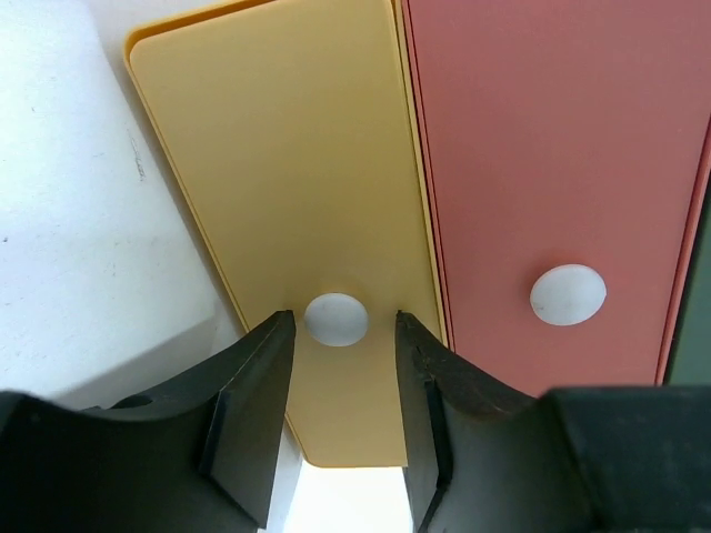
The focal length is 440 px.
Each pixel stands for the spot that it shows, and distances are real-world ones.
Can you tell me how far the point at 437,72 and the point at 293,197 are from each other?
0.05 metres

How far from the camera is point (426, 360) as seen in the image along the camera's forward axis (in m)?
0.10

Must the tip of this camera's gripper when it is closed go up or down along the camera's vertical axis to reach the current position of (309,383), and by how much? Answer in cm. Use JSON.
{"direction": "down", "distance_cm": 2.7}

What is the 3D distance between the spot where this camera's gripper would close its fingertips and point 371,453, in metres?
0.08

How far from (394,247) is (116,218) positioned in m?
0.07

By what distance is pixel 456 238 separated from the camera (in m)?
0.13

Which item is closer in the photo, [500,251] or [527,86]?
[527,86]

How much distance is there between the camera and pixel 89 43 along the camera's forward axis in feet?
0.33

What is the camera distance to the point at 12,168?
0.08m

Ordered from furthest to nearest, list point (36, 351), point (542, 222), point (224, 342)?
point (224, 342) > point (542, 222) > point (36, 351)

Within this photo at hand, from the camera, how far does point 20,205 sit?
8.0cm

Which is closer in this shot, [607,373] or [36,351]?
[36,351]

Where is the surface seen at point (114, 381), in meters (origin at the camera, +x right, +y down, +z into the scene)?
(-0.056, 0.026, 0.098)

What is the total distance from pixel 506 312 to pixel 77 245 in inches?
4.71

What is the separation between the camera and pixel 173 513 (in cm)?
6.4

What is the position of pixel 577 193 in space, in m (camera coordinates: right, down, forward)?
(0.060, -0.020, 0.120)

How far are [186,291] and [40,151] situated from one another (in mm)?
53

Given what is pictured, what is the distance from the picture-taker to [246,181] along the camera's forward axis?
12.4cm

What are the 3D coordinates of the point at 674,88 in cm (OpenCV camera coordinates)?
(7.7, -4.4, 10.6)

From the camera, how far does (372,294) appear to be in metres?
0.14

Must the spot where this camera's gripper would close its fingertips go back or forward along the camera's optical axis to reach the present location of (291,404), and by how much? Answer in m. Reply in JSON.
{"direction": "forward", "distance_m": 0.029}

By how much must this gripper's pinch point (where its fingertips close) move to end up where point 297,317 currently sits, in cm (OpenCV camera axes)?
(-1.5, -0.1, 0.2)

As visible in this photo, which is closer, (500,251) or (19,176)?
(19,176)

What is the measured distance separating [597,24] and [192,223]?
12.0 cm

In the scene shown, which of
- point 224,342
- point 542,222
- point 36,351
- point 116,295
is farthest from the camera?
point 224,342

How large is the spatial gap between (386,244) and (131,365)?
7.5 centimetres

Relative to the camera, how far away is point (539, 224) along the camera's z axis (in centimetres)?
12.5
